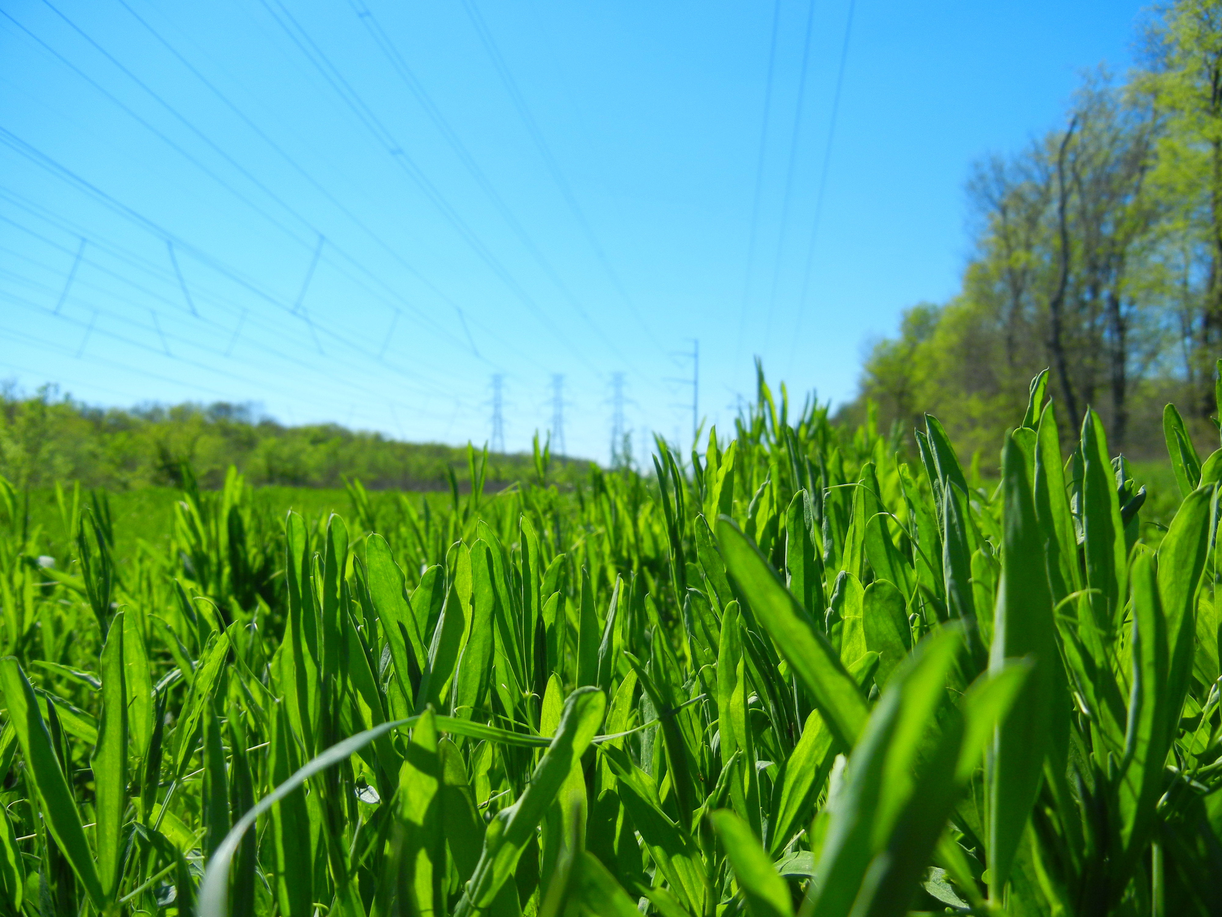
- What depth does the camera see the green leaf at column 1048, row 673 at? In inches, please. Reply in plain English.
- Roughly 7.4 in.
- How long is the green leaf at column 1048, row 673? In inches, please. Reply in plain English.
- Approximately 3.9 in.
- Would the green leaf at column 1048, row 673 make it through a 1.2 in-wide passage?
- yes
